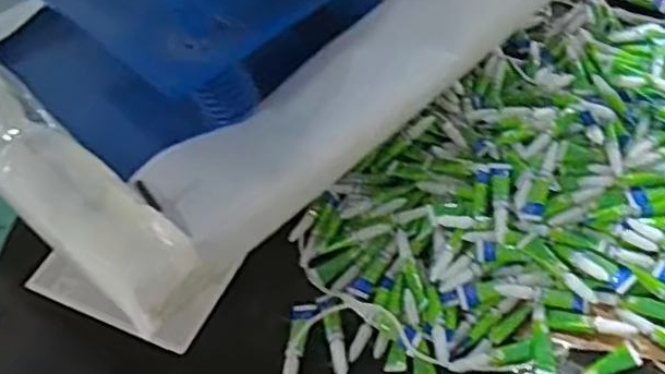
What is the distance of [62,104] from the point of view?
74.8 centimetres

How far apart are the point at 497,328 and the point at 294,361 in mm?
172

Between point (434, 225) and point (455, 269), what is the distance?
0.046 metres

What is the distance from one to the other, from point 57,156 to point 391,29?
277mm

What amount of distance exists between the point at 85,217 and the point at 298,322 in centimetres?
19.1

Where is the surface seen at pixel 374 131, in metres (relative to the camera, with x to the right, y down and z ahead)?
(0.036, -0.046, 0.587)

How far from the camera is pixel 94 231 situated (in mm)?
548

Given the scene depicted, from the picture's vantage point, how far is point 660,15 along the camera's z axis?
2.564ft

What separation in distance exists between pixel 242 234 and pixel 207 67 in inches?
4.97

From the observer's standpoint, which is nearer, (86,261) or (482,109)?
(86,261)

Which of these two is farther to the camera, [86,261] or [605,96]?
[605,96]

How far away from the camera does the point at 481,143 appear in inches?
26.88

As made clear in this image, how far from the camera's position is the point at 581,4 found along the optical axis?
79.8 centimetres

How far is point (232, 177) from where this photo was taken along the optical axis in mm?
540

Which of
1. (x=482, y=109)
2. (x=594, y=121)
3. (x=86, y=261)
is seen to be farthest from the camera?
(x=482, y=109)

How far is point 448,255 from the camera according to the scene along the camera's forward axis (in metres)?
0.621

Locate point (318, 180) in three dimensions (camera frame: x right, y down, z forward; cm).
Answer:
(-0.8, -0.6, 57.6)

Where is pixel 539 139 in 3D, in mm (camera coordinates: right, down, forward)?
(195, -45, 649)

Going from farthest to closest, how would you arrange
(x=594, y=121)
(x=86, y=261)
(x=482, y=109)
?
(x=482, y=109) > (x=594, y=121) > (x=86, y=261)

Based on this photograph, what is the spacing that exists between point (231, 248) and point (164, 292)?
0.183ft

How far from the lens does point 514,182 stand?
0.632 meters

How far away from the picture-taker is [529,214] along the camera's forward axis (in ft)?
2.008
